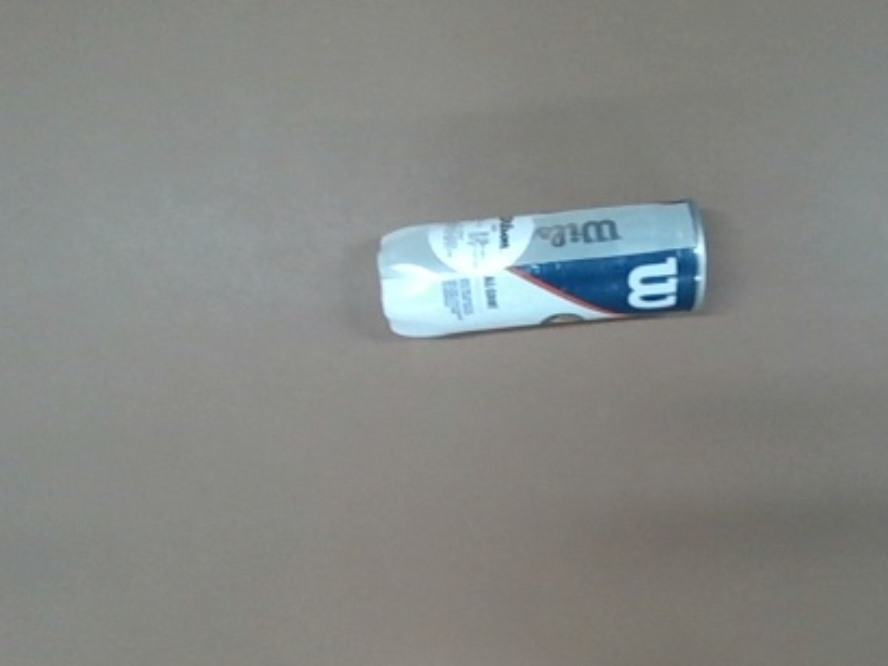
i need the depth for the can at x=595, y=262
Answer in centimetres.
53.6 centimetres.
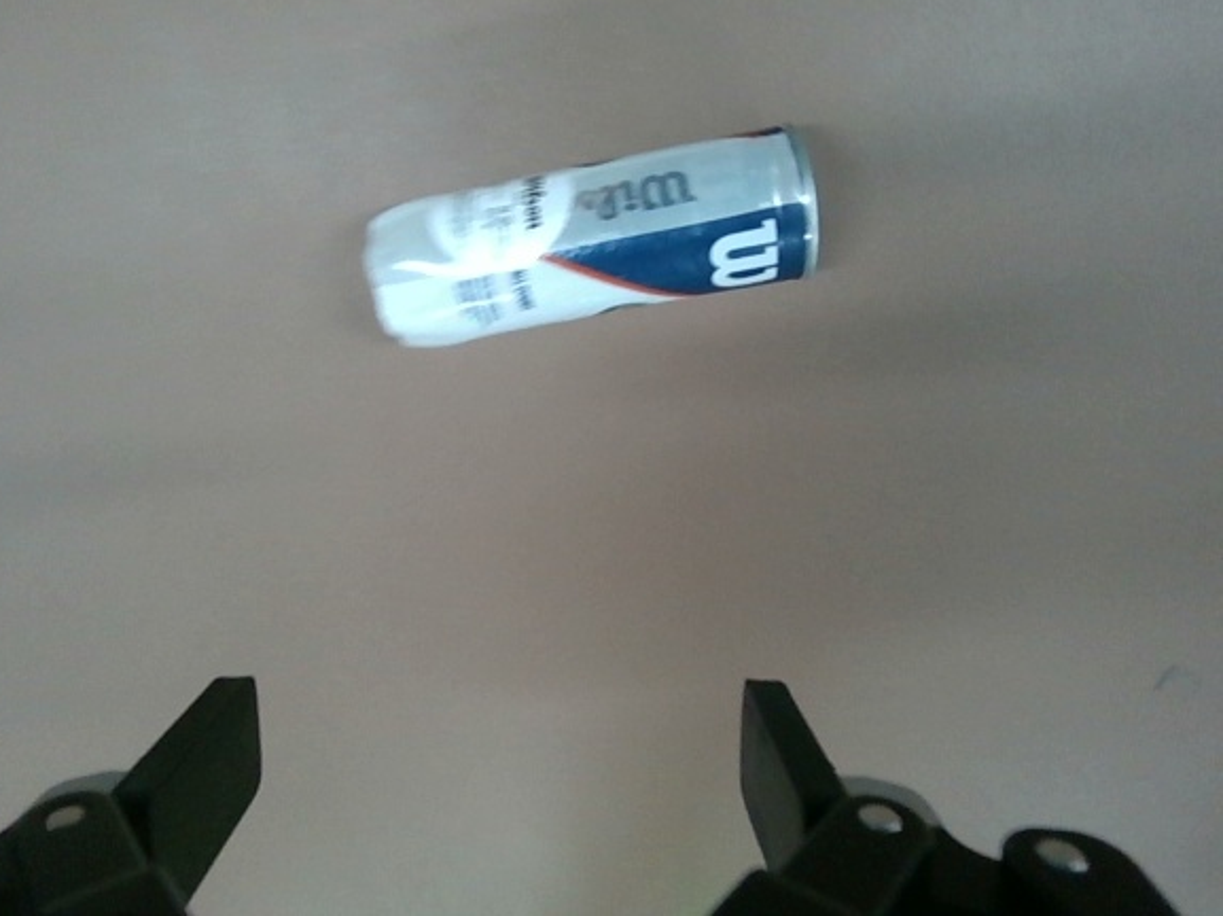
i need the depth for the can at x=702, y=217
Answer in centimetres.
37.7 centimetres.
